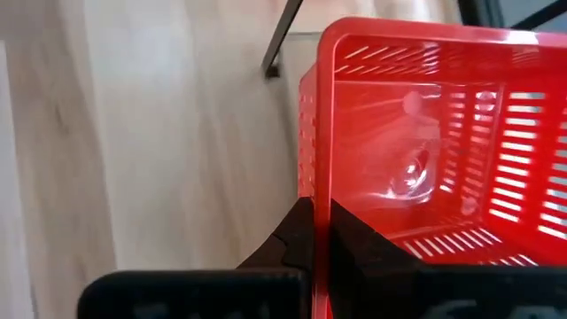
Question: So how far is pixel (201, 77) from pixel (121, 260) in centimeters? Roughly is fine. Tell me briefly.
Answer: I'd say 12 cm.

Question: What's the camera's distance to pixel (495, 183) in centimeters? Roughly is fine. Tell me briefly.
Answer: 19 cm from the camera.

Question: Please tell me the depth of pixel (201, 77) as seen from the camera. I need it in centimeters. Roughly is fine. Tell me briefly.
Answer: Roughly 19 cm from the viewpoint.

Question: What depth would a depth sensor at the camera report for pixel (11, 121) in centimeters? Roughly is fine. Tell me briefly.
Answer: I'd say 16 cm.

